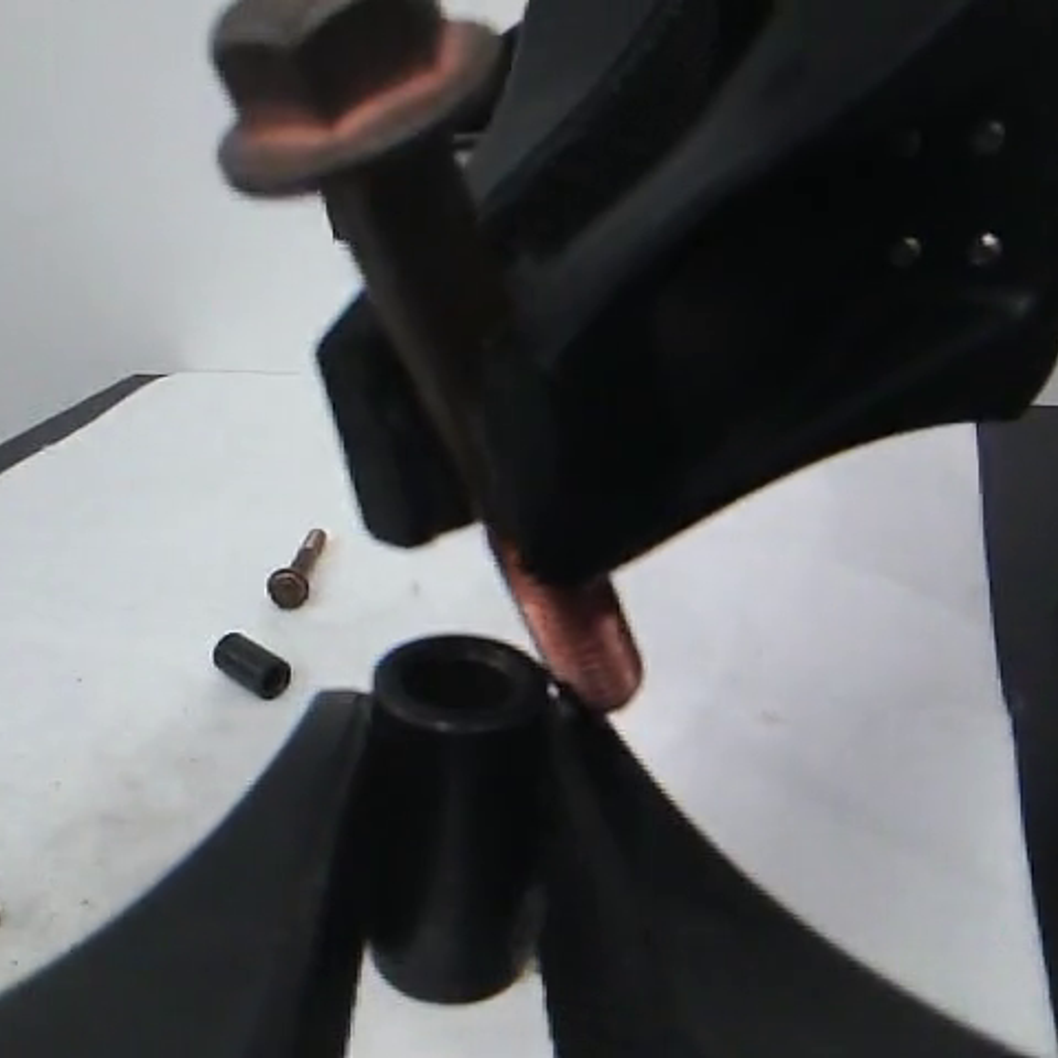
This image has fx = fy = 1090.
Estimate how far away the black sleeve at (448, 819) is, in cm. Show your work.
Real span ≈ 3.7 cm
Edge pixels: (434, 1003), (464, 634)
Span in the image = √((464 − 434)² + (1003 − 634)²) = 370 px
Depth = focal length × real span ÷ span in the image = 1090 × 3.7 ÷ 370 = 10.9 cm
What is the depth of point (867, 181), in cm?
10.1
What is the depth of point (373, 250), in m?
0.08
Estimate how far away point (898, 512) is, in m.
0.54
